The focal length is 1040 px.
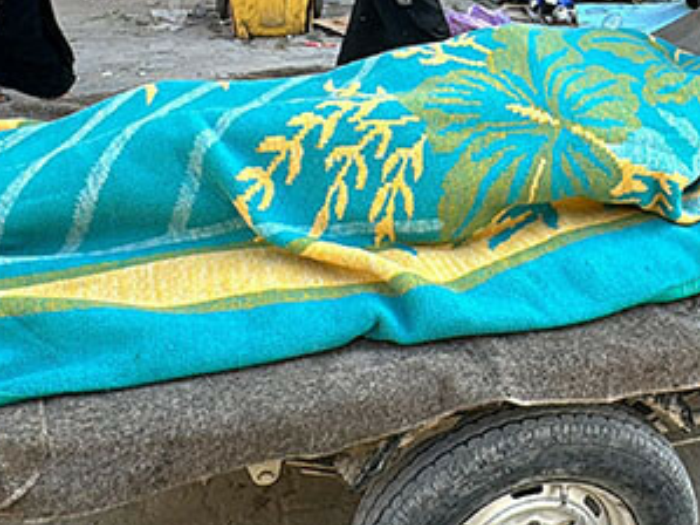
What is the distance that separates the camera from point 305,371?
6.37ft

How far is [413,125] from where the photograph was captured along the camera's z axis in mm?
2197

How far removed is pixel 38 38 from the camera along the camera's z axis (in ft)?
16.7

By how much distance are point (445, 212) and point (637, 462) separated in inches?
24.7

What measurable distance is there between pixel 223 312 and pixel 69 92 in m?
3.76

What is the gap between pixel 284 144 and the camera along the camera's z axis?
219 cm

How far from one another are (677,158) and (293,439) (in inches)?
40.9

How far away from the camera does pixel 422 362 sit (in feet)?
6.37

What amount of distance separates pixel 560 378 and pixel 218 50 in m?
4.61

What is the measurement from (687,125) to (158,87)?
1263 millimetres

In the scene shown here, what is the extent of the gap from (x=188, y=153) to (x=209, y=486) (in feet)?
3.48

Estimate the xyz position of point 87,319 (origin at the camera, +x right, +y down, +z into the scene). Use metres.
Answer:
(-0.47, 0.10, 1.97)

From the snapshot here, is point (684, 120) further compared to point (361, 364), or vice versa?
point (684, 120)

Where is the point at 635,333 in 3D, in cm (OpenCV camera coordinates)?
(56, 14, 200)

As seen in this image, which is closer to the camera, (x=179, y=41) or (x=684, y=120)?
(x=684, y=120)

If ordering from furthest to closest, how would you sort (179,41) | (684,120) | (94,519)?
(179,41) > (94,519) > (684,120)

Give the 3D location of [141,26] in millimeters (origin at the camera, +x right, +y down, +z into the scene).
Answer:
(-1310, -1503, 6652)

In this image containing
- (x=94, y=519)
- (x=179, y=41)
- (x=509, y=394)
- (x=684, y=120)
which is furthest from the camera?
(x=179, y=41)

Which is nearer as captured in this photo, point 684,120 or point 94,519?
point 684,120

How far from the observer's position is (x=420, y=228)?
85.2 inches

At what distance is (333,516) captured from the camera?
8.99 ft

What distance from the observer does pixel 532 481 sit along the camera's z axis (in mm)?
2003

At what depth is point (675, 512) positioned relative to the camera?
6.88 ft
